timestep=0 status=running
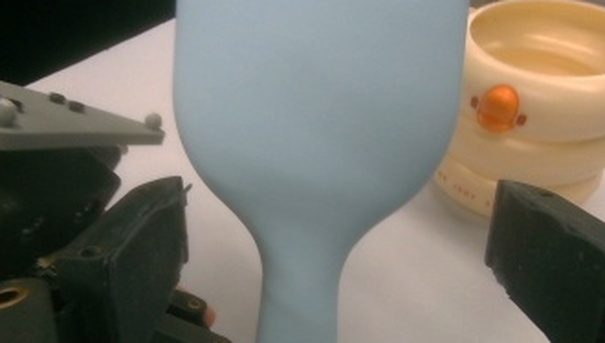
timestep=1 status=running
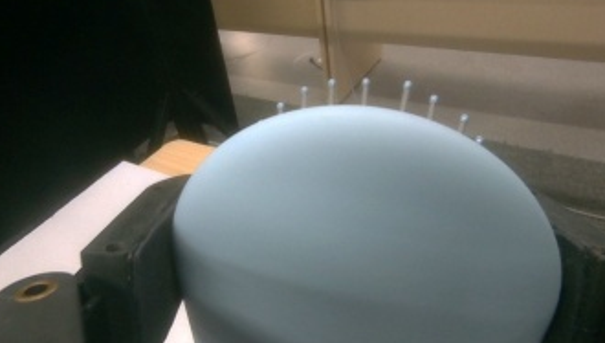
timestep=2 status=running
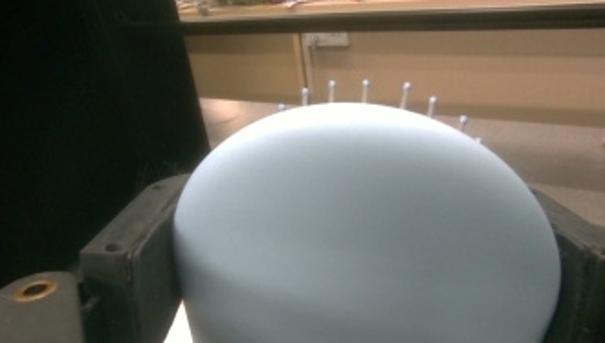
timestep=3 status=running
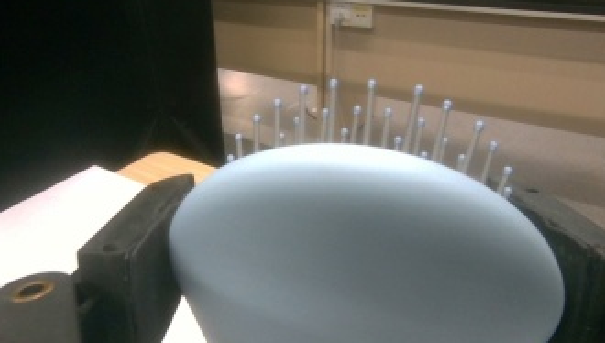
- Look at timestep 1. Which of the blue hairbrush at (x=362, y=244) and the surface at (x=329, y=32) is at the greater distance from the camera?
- The surface at (x=329, y=32), it's more distant.
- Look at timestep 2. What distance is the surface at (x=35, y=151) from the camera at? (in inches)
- Maybe 44.7 inches.
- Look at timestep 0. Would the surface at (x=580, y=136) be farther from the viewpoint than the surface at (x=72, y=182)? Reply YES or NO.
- YES.
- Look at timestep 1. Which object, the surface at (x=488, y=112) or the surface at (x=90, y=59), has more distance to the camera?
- The surface at (x=488, y=112) is further away.
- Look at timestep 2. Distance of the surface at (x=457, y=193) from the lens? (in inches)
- Roughly 2.7 inches from the viewpoint.
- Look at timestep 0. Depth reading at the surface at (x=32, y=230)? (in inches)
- The depth is 4.3 inches.
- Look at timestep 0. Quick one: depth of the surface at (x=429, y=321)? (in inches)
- The camera is 8.1 inches from the surface at (x=429, y=321).
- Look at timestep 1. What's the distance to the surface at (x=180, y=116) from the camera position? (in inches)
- About 64.5 inches from the camera.
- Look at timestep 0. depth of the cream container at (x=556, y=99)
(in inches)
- I'd say 6.9 inches.
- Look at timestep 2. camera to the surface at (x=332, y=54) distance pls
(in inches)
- That's 63.4 inches.
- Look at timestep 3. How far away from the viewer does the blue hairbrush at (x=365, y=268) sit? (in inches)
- About 2.6 inches from the camera.
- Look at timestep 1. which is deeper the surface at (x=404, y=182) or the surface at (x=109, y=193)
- The surface at (x=109, y=193) is further.
